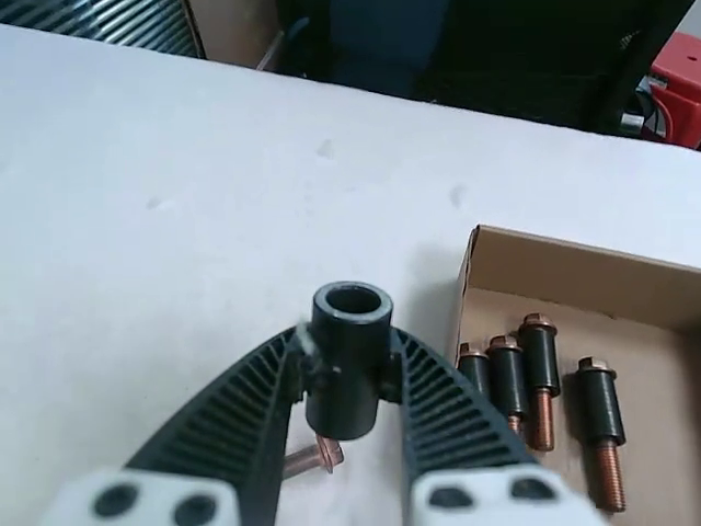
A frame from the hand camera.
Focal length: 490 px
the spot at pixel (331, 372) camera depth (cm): 12.2
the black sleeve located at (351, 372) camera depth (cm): 12.2
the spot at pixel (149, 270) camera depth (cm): 33.3
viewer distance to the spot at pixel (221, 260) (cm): 34.4
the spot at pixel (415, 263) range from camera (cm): 35.4
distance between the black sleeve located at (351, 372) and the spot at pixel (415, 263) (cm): 23.8
